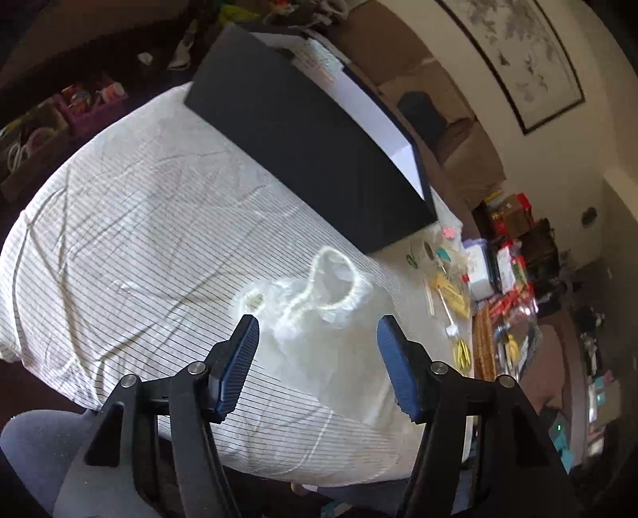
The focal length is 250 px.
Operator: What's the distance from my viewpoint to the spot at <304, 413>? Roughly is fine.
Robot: 17 cm
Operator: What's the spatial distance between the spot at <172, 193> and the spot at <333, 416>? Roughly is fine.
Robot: 23 cm
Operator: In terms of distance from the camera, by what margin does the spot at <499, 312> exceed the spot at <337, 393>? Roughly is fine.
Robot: 42 cm
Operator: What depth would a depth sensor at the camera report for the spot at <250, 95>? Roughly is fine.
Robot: 19 cm
